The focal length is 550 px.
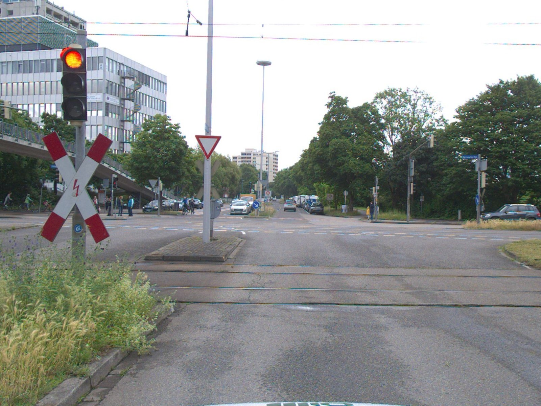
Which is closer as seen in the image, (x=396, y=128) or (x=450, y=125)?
(x=450, y=125)

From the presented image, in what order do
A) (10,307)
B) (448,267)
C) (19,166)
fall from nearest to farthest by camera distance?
(10,307)
(448,267)
(19,166)

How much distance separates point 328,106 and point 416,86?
10.8 metres

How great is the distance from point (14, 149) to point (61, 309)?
143 ft

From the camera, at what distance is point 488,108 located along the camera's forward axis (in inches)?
2259

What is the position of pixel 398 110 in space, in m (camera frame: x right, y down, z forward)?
(15.87, -10.96, 67.40)

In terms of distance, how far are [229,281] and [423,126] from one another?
62.0m

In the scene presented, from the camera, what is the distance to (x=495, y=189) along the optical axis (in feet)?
187

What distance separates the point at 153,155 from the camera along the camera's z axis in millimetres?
50625

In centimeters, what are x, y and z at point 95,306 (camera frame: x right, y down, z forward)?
(-164, 92, 515)

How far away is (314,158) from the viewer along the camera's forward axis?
6705 centimetres

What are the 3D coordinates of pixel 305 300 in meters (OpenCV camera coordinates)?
(0.55, 1.47, 8.61)

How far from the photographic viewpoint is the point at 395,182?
6124 centimetres

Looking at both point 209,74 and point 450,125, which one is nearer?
point 209,74

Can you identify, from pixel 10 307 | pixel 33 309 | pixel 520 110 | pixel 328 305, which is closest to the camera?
pixel 10 307

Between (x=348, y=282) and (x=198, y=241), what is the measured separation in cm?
803

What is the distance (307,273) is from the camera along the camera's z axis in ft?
38.7

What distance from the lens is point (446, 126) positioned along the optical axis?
57863mm

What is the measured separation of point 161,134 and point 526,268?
43801mm

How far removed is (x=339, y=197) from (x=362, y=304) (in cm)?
6976

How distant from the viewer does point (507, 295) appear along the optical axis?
9.28 meters

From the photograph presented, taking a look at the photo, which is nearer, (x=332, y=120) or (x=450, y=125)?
(x=450, y=125)

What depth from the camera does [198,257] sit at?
44.8ft
